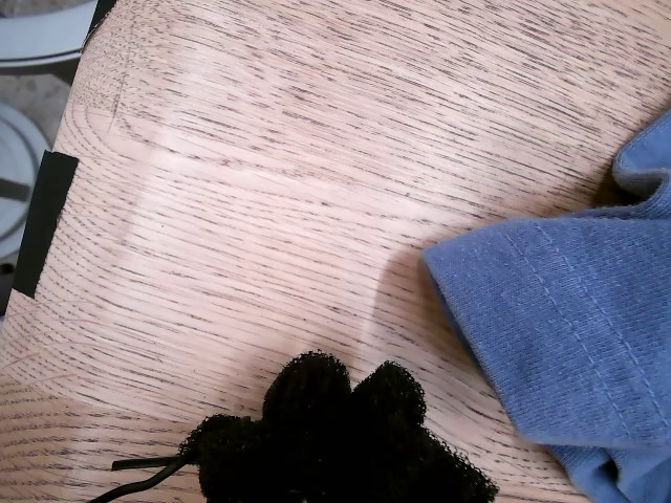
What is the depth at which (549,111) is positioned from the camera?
11.3cm

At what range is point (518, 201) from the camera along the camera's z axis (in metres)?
0.102

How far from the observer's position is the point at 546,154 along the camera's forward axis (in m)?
0.108
